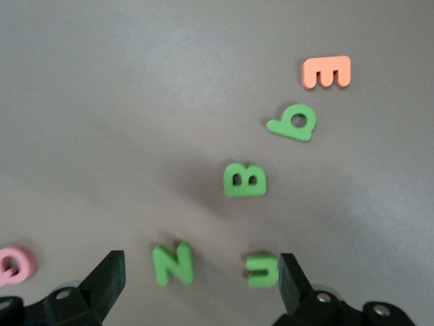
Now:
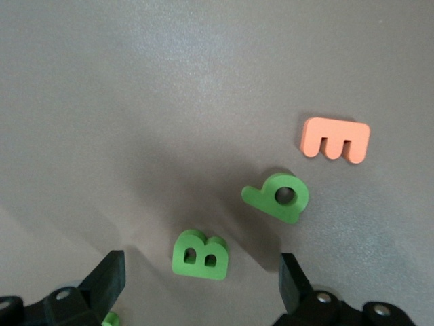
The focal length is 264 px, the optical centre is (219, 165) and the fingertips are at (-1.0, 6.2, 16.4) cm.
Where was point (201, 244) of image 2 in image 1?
[243, 169]
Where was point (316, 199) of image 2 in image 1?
[321, 118]
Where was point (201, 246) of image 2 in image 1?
[243, 171]
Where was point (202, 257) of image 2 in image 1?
[245, 178]
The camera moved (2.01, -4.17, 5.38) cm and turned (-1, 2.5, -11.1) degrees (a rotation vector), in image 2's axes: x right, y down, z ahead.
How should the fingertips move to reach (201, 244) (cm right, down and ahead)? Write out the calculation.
In image 1: (243, 169)
Lens distortion: small
With the camera's turn undone = (243, 169) rotated by (1, -2.5, 11.1) degrees = (231, 168)
Parallax in y = 168 - 244 = -76 px
Pixels from centre = 168 - 165 = 3 px
Depth = (focal length × move down - pixels from centre × move ahead) / parallax = (264 × (-4.17) - 3 × 5.38) / (-76) = (-1100.88 - 16.14) / (-76) = -1117.02 / (-76) = 14.7 cm
Right of the camera = (x - centre x) × depth / focal length = (201 - 219) × 14.7 / 264 = -1.0 cm
Down from the camera = (y - centre y) × depth / focal length = (244 - 165) × 14.7 / 264 = 4.4 cm
From the fingertips = (right, down, depth) - fingertips = (-1.0, 4.4, 14.7) - (-1.0, 6.2, 16.4) = (0.0, -1.8, -1.7) cm
Between the fingers? no
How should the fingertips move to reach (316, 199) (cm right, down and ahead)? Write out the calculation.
In image 1: (321, 118)
Lens distortion: small
With the camera's turn undone = (321, 118) rotated by (1, -2.5, 11.1) degrees = (316, 133)
Parallax in y = 133 - 199 = -66 px
Pixels from centre = 133 - 165 = -32 px
Depth = (focal length × move down - pixels from centre × move ahead) / parallax = (264 × (-4.17) - (-32) × 5.38) / (-66) = (-1100.88 - (-172.16)) / (-66) = -928.72 / (-66) = 14.1 cm
Right of the camera = (x - centre x) × depth / focal length = (316 - 219) × 14.1 / 264 = 5.2 cm
Down from the camera = (y - centre y) × depth / focal length = (199 - 165) × 14.1 / 264 = 1.8 cm
From the fingertips = (right, down, depth) - fingertips = (5.2, 1.8, 14.1) - (-1.0, 6.2, 16.4) = (6.2, -4.4, -2.3) cm
Between the fingers? no
